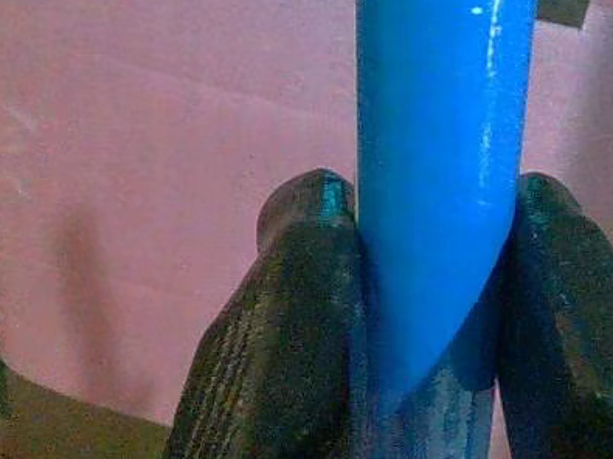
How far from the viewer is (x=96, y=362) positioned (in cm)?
52.9

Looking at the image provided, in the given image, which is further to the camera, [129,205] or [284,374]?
[129,205]

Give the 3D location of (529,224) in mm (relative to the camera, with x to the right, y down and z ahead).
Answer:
(29, -1, 77)

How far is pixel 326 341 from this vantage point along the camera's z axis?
6.5 cm

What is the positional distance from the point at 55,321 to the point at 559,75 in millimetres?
426

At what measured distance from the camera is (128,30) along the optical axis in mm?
402

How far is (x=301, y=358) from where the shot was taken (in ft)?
0.207

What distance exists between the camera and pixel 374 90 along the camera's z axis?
0.072m

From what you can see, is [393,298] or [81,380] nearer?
[393,298]

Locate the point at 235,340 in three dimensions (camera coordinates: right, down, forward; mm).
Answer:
(-7, 11, 67)

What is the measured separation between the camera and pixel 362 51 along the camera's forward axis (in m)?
0.073

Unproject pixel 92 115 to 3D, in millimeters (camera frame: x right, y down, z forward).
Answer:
(-146, -80, 438)

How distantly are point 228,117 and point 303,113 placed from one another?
51 millimetres

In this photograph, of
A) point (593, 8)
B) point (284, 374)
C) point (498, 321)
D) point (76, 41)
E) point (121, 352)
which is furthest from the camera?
point (121, 352)

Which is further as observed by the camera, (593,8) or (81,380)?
(81,380)

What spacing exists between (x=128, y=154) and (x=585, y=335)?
1.351 ft

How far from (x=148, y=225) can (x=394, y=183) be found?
15.83 inches

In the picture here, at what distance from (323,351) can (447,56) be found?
35 millimetres

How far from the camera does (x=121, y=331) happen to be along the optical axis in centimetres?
50.6

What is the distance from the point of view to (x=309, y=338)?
65mm

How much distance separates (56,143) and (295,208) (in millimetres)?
418

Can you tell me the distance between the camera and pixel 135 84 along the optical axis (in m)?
0.416

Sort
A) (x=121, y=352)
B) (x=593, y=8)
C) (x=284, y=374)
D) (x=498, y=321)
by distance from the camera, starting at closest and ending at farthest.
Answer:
(x=284, y=374), (x=498, y=321), (x=593, y=8), (x=121, y=352)
